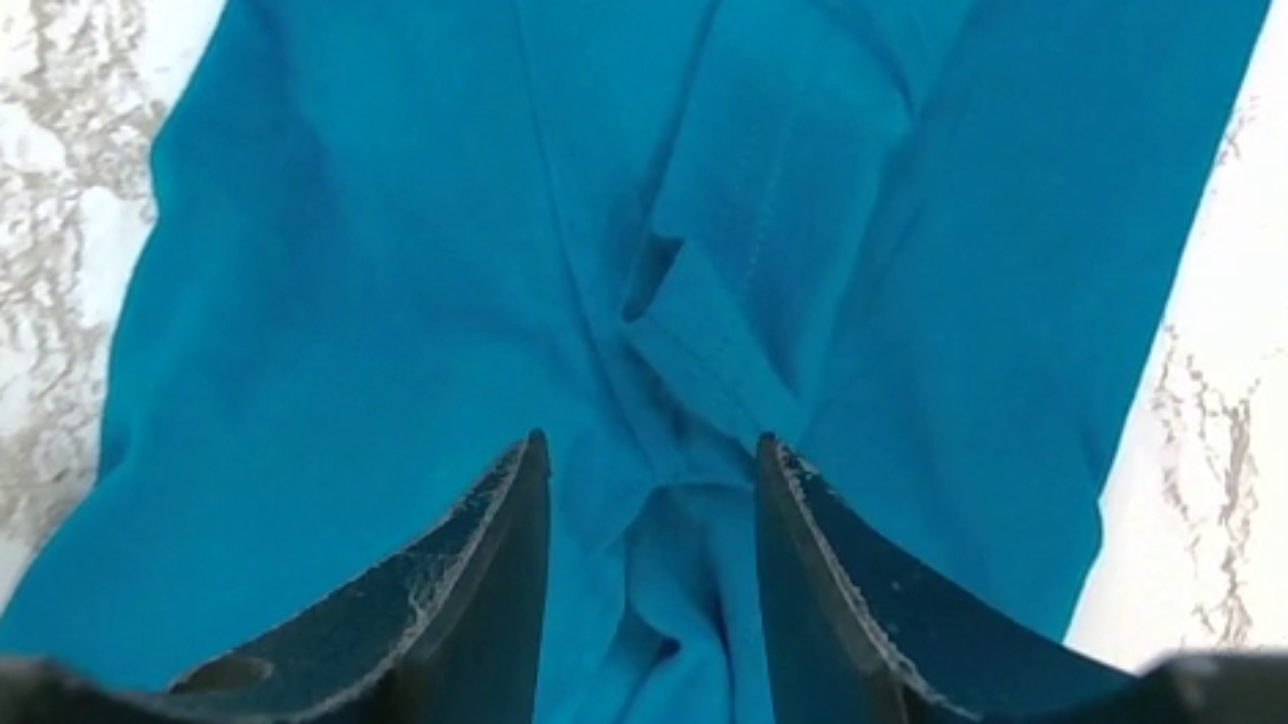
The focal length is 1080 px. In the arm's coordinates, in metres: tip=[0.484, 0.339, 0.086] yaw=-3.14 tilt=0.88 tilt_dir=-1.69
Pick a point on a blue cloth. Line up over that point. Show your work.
Blue cloth: pixel (727, 56)
Where the gripper would land: (615, 436)
Error right in the picture: about 0.023 m
Error up in the picture: about 0.072 m
Picture right, in the arm's axes = (cos(yaw), sin(yaw)) = (cos(-3.14), sin(-3.14)) = (-1.000, -0.002)
Picture up, in the arm's axes = (-sin(yaw), cos(yaw)) = (0.002, -1.000)
Move = error right * picture right + error up * picture up = 0.023 * (-1.000, -0.002) + 0.072 * (0.002, -1.000) = (-0.023, -0.072) m
Goal = tip + move = (0.484, 0.339) + (-0.023, -0.072) = (0.461, 0.267) m
Length of the move = sqrt((-0.023)^2 + (-0.072)^2) = 0.076 m
Already lined up (within 0.02 m)? 0.076 >= 0.02, so no
